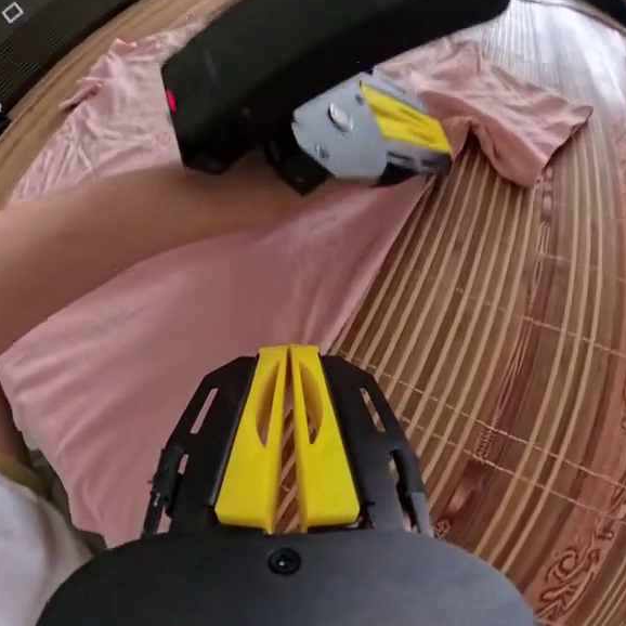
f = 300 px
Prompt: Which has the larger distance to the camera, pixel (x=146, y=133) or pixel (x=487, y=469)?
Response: pixel (x=146, y=133)

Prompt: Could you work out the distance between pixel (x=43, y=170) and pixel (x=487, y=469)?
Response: 67.2 centimeters

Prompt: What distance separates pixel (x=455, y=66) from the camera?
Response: 27.5 centimeters

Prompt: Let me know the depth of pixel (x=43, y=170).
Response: 34.7 centimeters

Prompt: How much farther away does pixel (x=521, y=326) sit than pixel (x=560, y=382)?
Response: 2.5 centimeters

